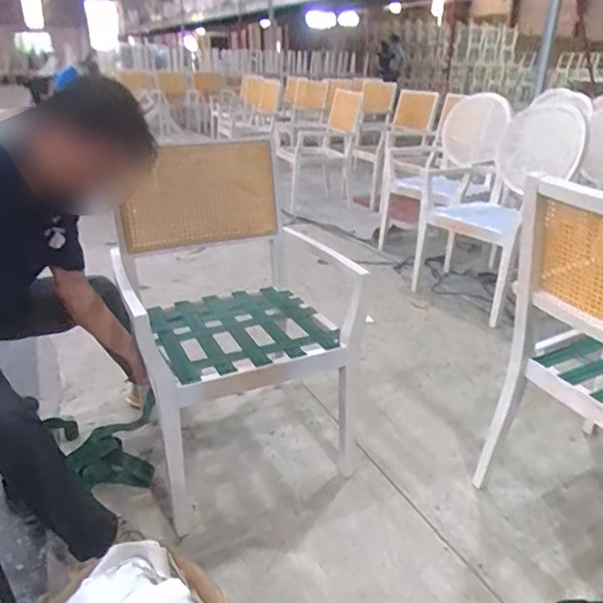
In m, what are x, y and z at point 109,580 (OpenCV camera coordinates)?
(-0.346, 0.503, 0.948)

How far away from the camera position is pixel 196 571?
1.004 metres

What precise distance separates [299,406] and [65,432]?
77.9cm

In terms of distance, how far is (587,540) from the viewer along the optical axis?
135.7 cm

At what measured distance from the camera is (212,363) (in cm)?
128.1

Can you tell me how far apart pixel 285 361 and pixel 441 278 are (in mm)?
1767

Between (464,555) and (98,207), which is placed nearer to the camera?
(464,555)

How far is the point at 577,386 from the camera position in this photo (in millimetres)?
1238

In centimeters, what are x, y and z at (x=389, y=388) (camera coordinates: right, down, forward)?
(32.2, 31.9, 193.2)

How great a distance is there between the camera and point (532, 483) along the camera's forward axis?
1.524m

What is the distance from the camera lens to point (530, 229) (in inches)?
47.01

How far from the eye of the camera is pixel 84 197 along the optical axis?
4.995ft

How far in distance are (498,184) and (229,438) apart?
1947mm

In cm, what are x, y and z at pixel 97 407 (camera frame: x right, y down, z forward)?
(-72.1, 37.6, 186.2)

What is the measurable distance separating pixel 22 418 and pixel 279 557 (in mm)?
686

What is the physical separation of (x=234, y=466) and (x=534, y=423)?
3.359ft

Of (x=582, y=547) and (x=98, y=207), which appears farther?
(x=98, y=207)

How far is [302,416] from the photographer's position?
1.811m

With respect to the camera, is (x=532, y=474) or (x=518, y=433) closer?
(x=532, y=474)

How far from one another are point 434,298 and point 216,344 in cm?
150.9

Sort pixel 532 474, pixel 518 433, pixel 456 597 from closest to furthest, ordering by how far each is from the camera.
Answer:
pixel 456 597 → pixel 532 474 → pixel 518 433

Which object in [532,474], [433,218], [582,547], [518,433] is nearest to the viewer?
[582,547]

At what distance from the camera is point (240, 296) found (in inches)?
64.71
